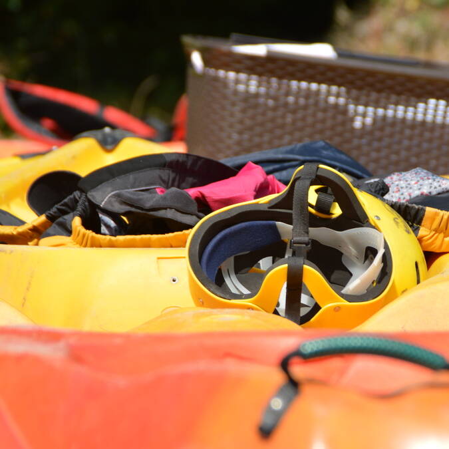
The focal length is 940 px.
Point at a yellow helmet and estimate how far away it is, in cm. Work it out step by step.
Location: (304, 253)
Endpoints: (189, 257), (420, 249)
Apparent size = sqrt((420 - 189)^2 + (257 - 249)^2) = 231 px
Actual size ≈ 27.3 cm
Distance from the camera = focal length * actual size / apparent size = 940 * 27.3 / 231 = 111.1 cm
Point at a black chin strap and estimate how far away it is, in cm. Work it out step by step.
Location: (299, 242)
Endpoints: (291, 319), (306, 163)
Apparent size = sqrt((306 - 291)^2 + (319 - 163)^2) = 157 px
Actual size ≈ 17.8 cm
Distance from the camera = focal length * actual size / apparent size = 940 * 17.8 / 157 = 106.6 cm
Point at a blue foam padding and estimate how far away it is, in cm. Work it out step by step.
Location: (237, 243)
Endpoints: (200, 263), (275, 223)
Apparent size = sqrt((275 - 200)^2 + (263 - 223)^2) = 85 px
Actual size ≈ 10.2 cm
Distance from the camera = focal length * actual size / apparent size = 940 * 10.2 / 85 = 112.8 cm
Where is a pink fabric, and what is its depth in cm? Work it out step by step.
Location: (236, 187)
Endpoints: (159, 193), (279, 181)
Apparent size = sqrt((279 - 159)^2 + (193 - 181)^2) = 121 px
Actual size ≈ 15.5 cm
Distance from the camera = focal length * actual size / apparent size = 940 * 15.5 / 121 = 120.4 cm
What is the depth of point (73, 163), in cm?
145.1
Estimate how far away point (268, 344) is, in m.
0.84
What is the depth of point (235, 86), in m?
1.58
